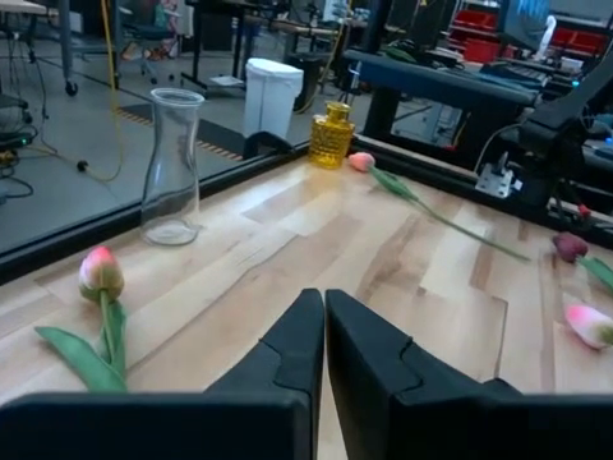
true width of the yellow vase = 6.5 cm.
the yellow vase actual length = 10.5 cm.
